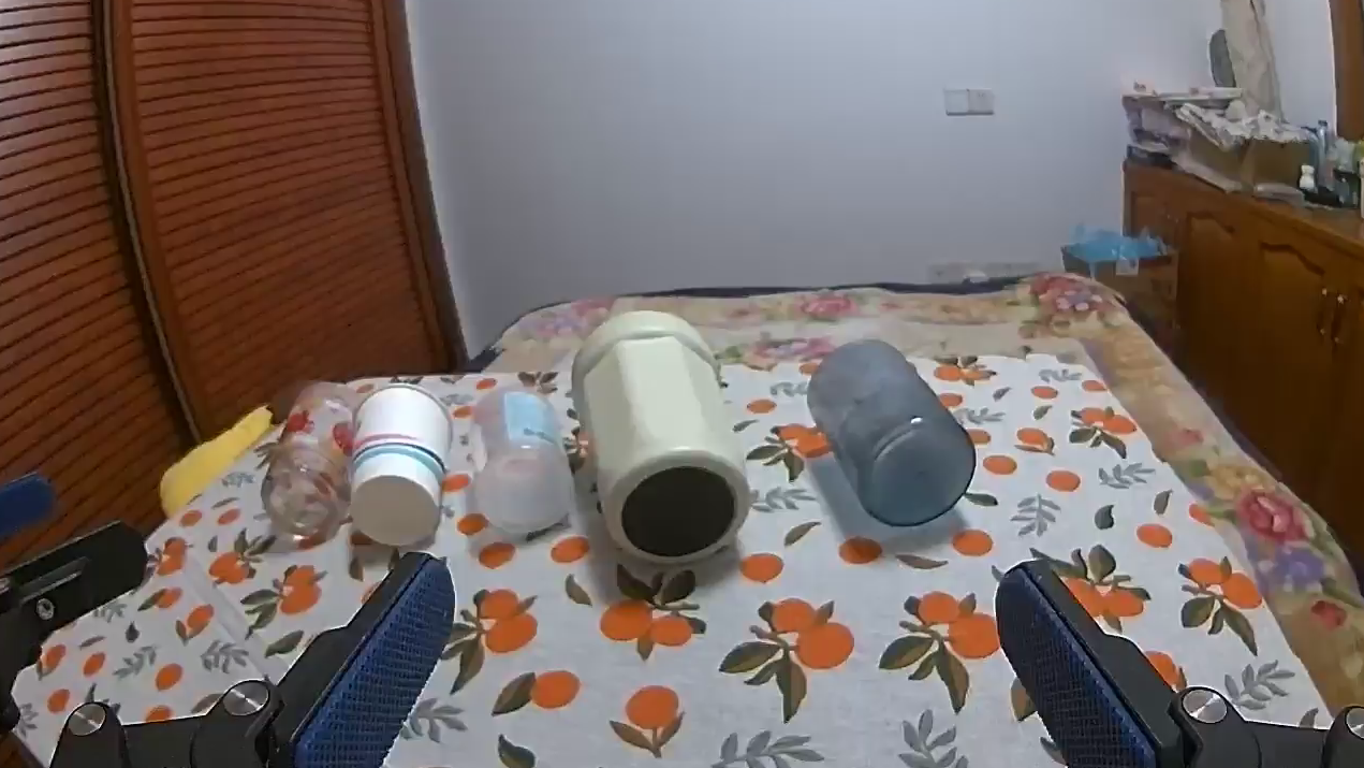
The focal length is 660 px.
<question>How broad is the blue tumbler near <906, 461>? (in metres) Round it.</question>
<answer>about 0.06 metres</answer>
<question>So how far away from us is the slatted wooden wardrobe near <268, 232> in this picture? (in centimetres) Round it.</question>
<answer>about 90 centimetres</answer>
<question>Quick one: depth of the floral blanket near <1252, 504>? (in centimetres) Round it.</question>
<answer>about 62 centimetres</answer>
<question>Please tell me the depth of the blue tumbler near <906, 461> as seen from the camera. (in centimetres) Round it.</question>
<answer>about 30 centimetres</answer>
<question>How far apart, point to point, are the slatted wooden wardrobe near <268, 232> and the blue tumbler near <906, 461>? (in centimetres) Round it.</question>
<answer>about 107 centimetres</answer>
